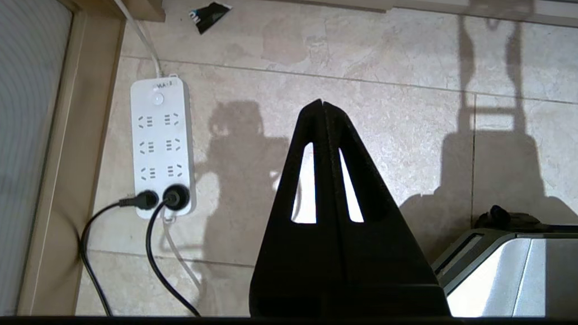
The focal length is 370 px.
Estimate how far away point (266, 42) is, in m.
0.638
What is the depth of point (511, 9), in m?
0.618
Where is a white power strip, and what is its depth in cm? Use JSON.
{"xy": [160, 94], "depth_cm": 58.8}
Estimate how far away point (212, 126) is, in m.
0.619
